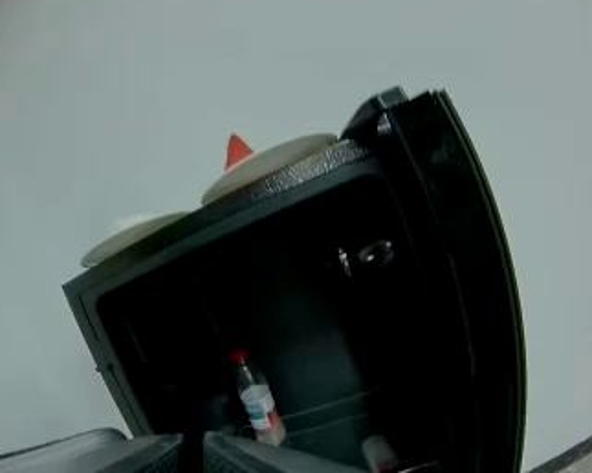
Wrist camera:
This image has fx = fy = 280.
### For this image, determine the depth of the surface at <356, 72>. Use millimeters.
Approx. 596 millimetres.

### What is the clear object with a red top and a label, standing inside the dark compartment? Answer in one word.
Bottle

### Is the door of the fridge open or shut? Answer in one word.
Open

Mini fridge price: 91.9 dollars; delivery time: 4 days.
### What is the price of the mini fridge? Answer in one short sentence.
The mini fridge costs 91.9 dollars.

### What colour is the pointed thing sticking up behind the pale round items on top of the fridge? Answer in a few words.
Orange-red

